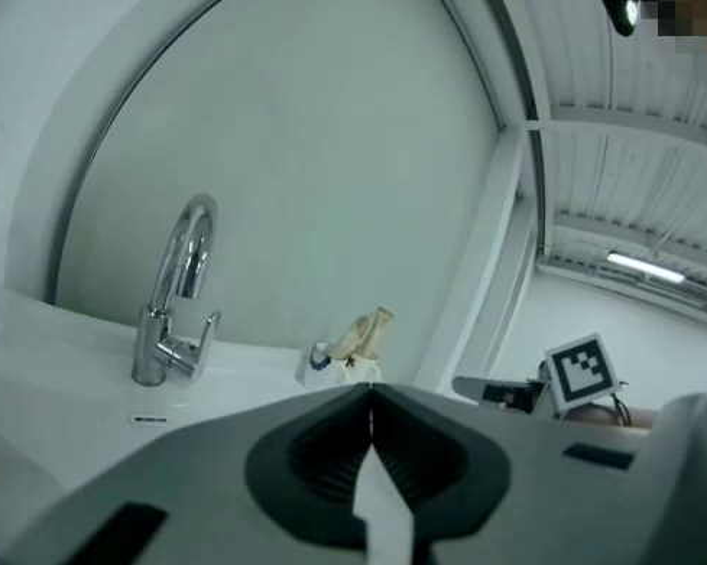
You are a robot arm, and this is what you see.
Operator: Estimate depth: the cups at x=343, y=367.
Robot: 17.0 inches.
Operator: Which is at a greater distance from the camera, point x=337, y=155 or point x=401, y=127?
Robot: Point x=401, y=127.
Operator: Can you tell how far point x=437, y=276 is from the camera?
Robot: 43.6 inches.
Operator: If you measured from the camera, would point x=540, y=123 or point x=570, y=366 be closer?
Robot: Point x=570, y=366.
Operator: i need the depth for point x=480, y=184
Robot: 48.0 inches.
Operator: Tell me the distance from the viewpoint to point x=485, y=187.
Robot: 50.0 inches.
